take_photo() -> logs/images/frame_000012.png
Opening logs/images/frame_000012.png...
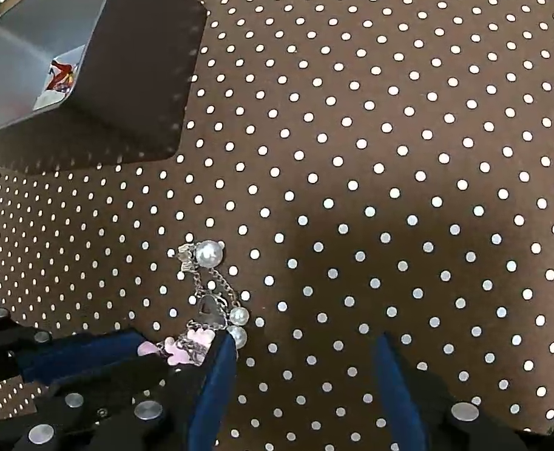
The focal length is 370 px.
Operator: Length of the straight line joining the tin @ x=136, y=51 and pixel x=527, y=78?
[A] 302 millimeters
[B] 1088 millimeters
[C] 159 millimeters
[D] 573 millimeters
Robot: [C]
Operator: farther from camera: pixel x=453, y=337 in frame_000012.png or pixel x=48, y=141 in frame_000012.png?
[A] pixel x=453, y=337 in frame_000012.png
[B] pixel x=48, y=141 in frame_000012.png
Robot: [B]
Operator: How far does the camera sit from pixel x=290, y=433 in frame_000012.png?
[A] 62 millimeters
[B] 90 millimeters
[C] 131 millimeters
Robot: [C]
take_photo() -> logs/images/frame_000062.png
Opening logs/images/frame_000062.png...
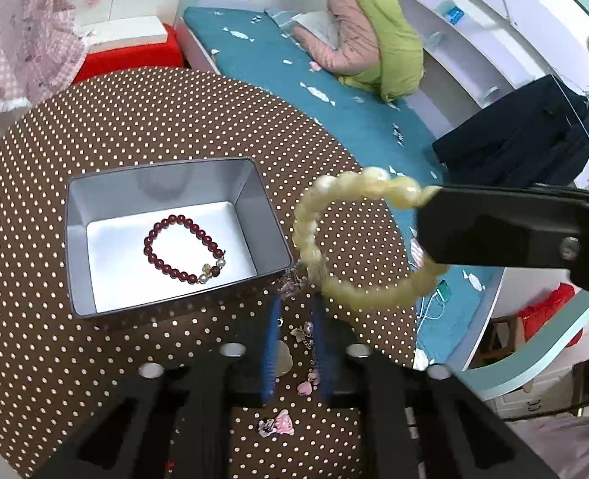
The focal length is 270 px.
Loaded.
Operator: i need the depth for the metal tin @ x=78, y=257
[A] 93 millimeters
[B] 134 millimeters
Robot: [B]
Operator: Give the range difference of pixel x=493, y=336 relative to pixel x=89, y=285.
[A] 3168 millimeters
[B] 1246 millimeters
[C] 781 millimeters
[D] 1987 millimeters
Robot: [B]
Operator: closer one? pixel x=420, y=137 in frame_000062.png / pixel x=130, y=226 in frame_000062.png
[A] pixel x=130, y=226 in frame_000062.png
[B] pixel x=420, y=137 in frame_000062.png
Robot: [A]
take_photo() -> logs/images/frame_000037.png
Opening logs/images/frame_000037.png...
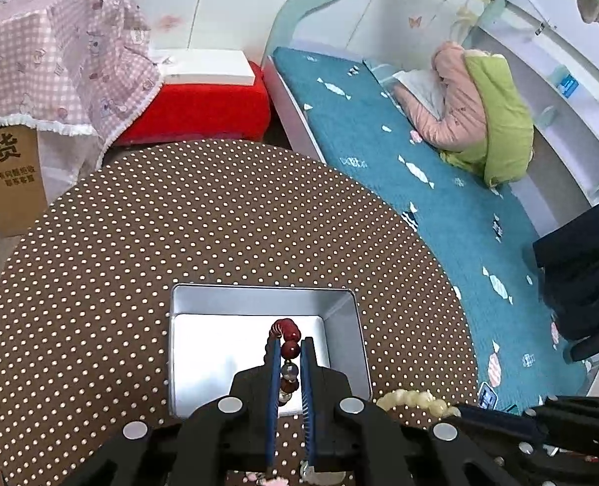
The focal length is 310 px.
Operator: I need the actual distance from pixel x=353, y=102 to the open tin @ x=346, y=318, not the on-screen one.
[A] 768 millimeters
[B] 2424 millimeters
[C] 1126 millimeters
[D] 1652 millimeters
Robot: [C]
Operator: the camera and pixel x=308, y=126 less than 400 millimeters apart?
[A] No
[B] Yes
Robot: [A]
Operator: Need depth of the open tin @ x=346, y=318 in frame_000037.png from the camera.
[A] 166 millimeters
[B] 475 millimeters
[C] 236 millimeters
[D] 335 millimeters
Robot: [C]
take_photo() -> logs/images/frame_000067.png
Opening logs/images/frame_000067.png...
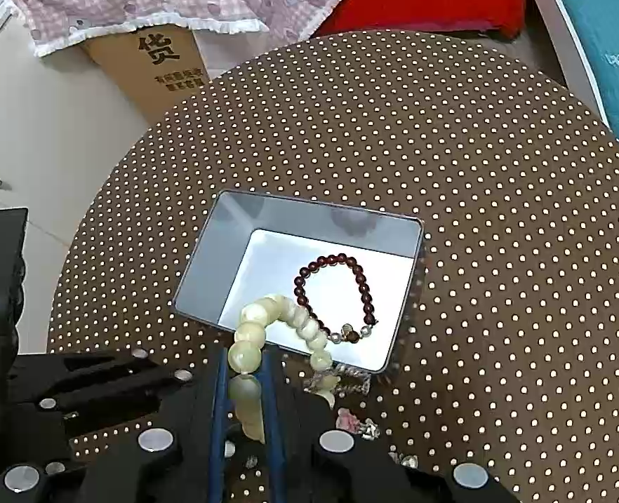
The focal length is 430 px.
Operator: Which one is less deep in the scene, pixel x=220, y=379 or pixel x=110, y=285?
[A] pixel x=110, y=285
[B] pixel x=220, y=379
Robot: [B]
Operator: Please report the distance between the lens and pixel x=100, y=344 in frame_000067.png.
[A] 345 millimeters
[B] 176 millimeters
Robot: [A]
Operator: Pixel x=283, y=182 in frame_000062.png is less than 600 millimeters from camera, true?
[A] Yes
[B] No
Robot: [A]
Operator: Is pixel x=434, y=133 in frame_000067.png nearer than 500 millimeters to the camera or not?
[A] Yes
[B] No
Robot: [A]
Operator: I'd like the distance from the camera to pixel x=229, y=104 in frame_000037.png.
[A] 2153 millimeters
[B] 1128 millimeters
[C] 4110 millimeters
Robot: [B]
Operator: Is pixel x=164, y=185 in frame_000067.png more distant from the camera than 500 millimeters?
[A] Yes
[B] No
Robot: [B]
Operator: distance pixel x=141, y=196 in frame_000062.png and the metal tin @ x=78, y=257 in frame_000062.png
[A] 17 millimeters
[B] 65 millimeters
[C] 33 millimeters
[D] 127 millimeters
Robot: [B]
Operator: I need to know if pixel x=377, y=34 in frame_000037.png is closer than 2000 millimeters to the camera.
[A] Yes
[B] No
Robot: [A]
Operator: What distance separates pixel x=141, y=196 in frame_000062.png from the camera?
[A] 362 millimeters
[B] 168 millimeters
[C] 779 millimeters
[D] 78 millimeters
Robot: [B]
